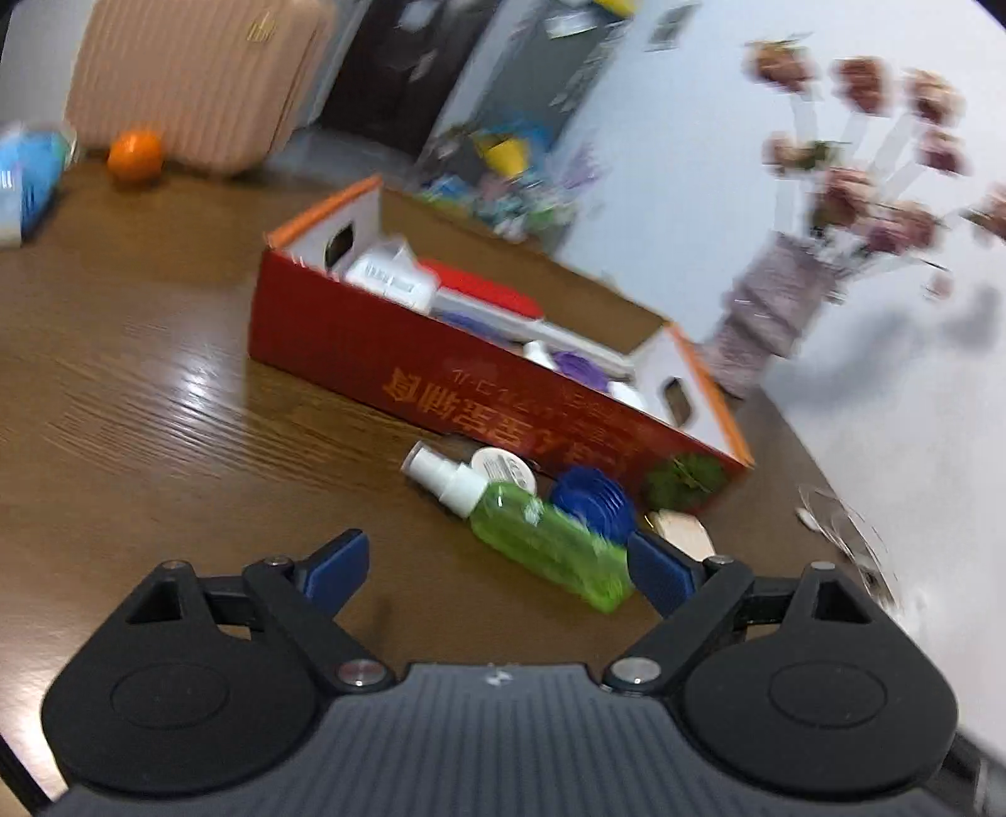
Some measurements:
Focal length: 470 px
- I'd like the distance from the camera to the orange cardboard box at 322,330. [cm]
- ~23.7 centimeters.
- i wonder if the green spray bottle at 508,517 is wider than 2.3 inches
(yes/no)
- No.
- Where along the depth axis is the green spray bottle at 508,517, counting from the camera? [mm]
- ~225 millimeters.
